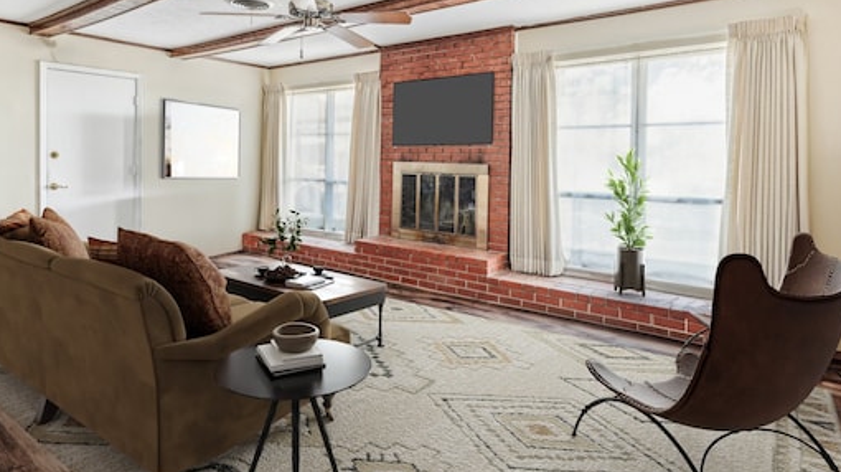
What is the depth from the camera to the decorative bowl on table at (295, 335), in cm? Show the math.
Edge pixels: (271, 336), (320, 336)
Actual size across the line of sight ≈ 15.9 cm
Size in the image = 320 − 271 = 49 px
Focal length ≈ 560 px
Distance from the camera = focal length × actual size / size in the image = 560 × 15.9 / 49 = 181.7 cm
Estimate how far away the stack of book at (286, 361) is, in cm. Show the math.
Edge pixels: (257, 358), (325, 366)
Actual size across the line of sight ≈ 22.2 cm
Size in the image = √((325 − 257)² + (366 − 358)²) = 68 px
Distance from the camera = focal length × actual size / size in the image = 560 × 22.2 / 68 = 182.8 cm
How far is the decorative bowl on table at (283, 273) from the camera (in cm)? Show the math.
Edge pixels: (260, 276), (299, 271)
Actual size across the line of sight ≈ 26.1 cm
Size in the image = √((299 − 260)² + (276 − 271)²) = 39 px
Distance from the camera = focal length × actual size / size in the image = 560 × 26.1 / 39 = 374.8 cm
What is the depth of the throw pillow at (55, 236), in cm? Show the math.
Edge pixels: (43, 210), (90, 257)
Actual size across the line of sight ≈ 33.3 cm
Size in the image = √((90 − 43)² + (257 − 210)²) = 66 px
Distance from the camera = focal length × actual size / size in the image = 560 × 33.3 / 66 = 282.5 cm
